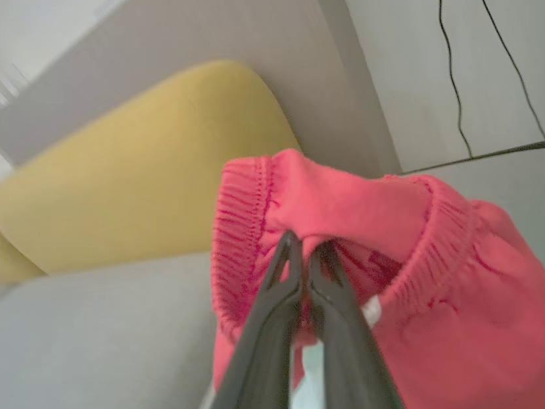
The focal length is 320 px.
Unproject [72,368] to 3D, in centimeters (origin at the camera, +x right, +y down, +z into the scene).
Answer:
(-43.2, 35.6, 71.4)

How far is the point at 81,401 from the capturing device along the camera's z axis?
601 mm

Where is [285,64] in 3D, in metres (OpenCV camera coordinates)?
(0.034, -0.344, 0.795)

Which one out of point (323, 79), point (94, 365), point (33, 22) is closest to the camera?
point (94, 365)

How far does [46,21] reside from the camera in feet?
4.429

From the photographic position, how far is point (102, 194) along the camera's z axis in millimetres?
919

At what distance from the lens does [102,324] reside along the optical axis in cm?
81.4

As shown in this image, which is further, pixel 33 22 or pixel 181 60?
pixel 33 22

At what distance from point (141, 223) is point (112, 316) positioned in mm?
249

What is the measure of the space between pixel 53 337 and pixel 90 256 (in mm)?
346

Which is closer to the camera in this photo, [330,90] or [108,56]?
[330,90]

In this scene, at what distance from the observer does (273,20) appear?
29.28 inches

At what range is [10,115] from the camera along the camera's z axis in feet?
4.568

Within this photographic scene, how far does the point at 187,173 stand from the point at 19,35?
4.360 feet

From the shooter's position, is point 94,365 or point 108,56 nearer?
point 94,365

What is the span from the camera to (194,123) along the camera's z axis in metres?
0.667

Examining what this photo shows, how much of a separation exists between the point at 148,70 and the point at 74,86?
33.2 centimetres

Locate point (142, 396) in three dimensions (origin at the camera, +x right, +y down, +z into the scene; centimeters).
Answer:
(-21.4, 31.7, 53.6)

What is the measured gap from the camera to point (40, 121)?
4.309 ft

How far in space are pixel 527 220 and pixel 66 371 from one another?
3.002ft

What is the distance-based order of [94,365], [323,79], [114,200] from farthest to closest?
1. [114,200]
2. [323,79]
3. [94,365]

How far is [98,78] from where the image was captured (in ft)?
3.525

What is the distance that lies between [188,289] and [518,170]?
68.5 cm
